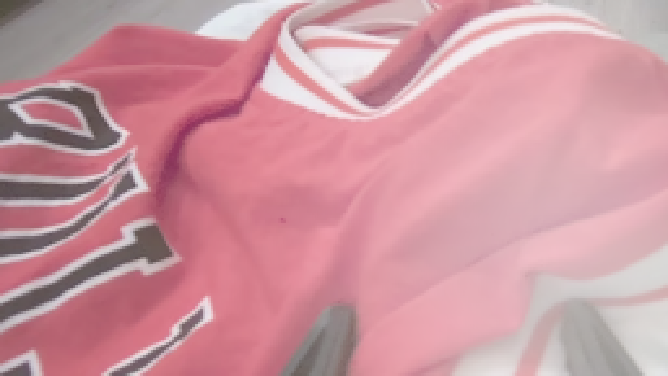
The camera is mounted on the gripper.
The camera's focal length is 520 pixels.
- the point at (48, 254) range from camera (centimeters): 15
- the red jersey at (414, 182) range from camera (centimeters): 10
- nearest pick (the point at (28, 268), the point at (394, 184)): point at (394, 184)
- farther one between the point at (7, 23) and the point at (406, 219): point at (7, 23)
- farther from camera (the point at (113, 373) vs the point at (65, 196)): point at (65, 196)
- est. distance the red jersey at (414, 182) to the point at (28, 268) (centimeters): 11
